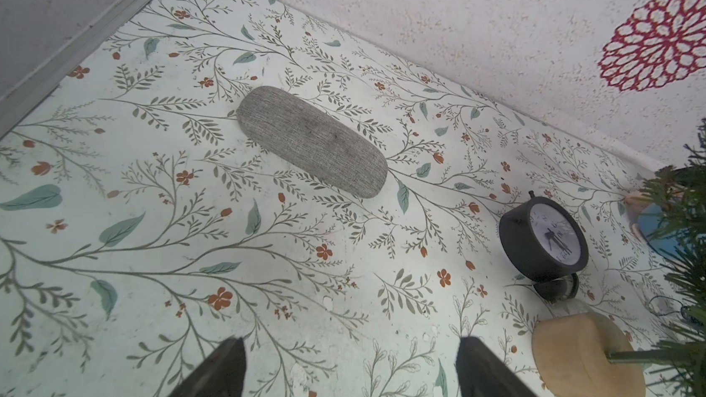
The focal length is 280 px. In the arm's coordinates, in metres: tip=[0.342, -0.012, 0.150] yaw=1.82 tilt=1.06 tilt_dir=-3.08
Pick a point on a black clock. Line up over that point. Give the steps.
Black clock: at (543, 243)
Going straight down, the gripper lands at: (299, 367)
Error right in the picture ~ 0.239 m
Error up in the picture ~ 0.106 m
Picture right, in the arm's axes = (cos(yaw), sin(yaw)) = (cos(1.82), sin(1.82)) = (-0.247, 0.969)
Picture up, in the arm's axes = (-sin(yaw), cos(yaw)) = (-0.969, -0.247)
Move = error right * picture right + error up * picture up = 0.239 * (-0.247, 0.969) + 0.106 * (-0.969, -0.247) = (-0.162, 0.205) m
Goal = tip + move = (0.342, -0.012) + (-0.162, 0.205) = (0.180, 0.193) m
Distance to move = sqrt((-0.162)**2 + 0.205**2) = 0.261 m
Lined up to begin with (within 0.02 m)? 0.261 >= 0.02, so no
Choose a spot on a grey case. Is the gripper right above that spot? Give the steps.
Grey case: at (310, 142)
Going straight down, the gripper lands at: (299, 367)
Error right in the picture ~ -0.013 m, ignoring height (the point only appears right of the landing spot because of the viewpoint)
Error up in the picture ~ 0.171 m
Picture right, in the arm's axes = (cos(yaw), sin(yaw)) = (cos(1.82), sin(1.82)) = (-0.247, 0.969)
Picture up, in the arm's axes = (-sin(yaw), cos(yaw)) = (-0.969, -0.247)
Move = error right * picture right + error up * picture up = -0.013 * (-0.247, 0.969) + 0.171 * (-0.969, -0.247) = (-0.162, -0.055) m
Goal = tip + move = (0.342, -0.012) + (-0.162, -0.055) = (0.180, -0.067) m
Distance to move = sqrt((-0.162)**2 + (-0.055)**2) = 0.171 m
Lined up (within 0.02 m)? 0.171 >= 0.02, so no
